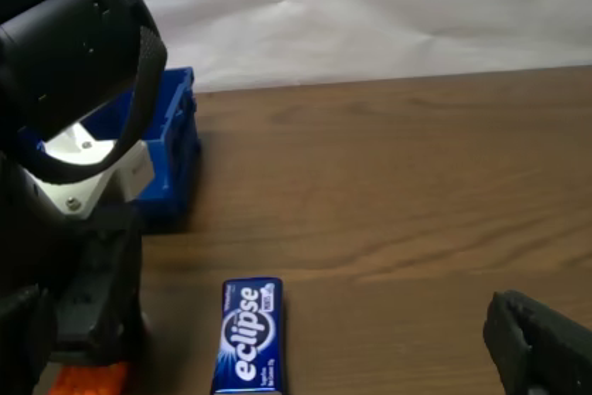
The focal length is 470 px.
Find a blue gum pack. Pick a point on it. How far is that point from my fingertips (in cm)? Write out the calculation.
Where the fingertips would meet: at (276, 291), depth ≈ 9.9 cm
Blue gum pack: at (248, 341), depth ≈ 26.2 cm
Forward = object depth − fingertip depth = 26.2 − 9.9 = 16.3 cm
Right of the fingertips ≈ -1.5 cm
Down from the fingertips ≈ 7.9 cm
Distance = √(forward² + right² + down²) = √(16.3² + (-1.5)² + 7.9²) = 18.2 cm
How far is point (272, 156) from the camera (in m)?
0.474
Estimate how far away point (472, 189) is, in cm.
40.2
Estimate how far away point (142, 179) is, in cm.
28.0
